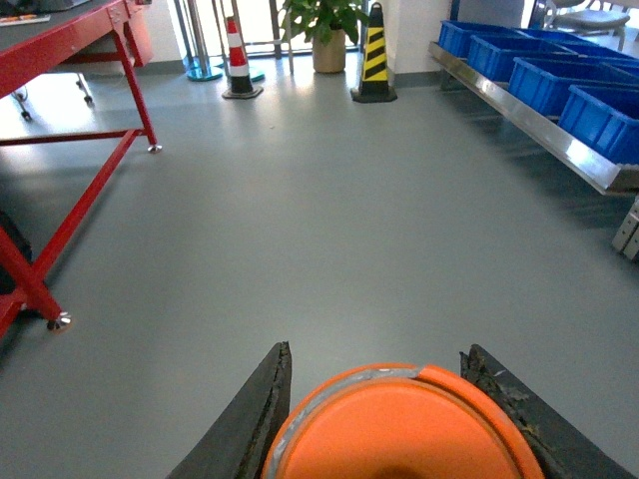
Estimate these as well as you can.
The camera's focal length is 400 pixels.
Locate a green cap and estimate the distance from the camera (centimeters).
I'd need a view that shows the green cap, and this one doesn't.

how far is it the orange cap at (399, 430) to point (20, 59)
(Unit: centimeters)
In the real scene, the orange cap at (399, 430) and point (20, 59) are separated by 174.8 cm, point to point.

